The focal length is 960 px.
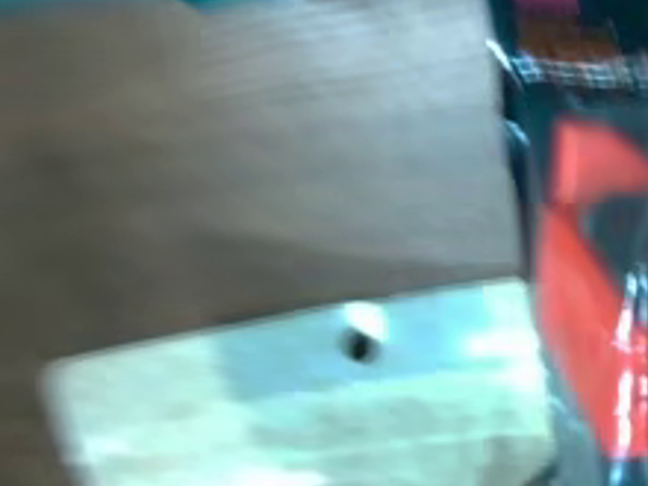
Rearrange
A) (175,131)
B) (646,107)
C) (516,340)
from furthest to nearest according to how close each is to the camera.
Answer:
(175,131), (516,340), (646,107)

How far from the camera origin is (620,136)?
162 mm

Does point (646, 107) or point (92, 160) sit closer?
point (646, 107)

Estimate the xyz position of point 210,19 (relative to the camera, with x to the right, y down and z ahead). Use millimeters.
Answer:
(-26, -54, 238)

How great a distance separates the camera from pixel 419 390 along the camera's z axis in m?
0.221

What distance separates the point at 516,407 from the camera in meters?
0.211

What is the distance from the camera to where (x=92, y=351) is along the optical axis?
0.303 metres

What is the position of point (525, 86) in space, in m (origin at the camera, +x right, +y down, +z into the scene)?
(0.037, -0.028, 0.171)

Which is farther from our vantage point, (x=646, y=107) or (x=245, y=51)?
(x=245, y=51)

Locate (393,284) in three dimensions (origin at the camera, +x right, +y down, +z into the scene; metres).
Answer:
(0.017, 0.010, 0.228)

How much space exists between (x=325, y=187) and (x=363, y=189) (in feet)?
0.036

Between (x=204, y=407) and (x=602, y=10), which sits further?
(x=204, y=407)

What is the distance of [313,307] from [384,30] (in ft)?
0.241

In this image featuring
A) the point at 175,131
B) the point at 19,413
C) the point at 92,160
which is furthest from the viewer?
the point at 19,413

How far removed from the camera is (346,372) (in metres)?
0.228

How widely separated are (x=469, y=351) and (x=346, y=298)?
38 millimetres

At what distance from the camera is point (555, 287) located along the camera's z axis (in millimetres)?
174

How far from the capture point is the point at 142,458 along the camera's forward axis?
248 millimetres

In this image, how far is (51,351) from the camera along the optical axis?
31.4cm

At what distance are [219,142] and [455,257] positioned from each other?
0.229 feet

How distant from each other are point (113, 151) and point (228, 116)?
4.4cm

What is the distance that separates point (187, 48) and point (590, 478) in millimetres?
144

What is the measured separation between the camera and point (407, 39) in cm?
20.7
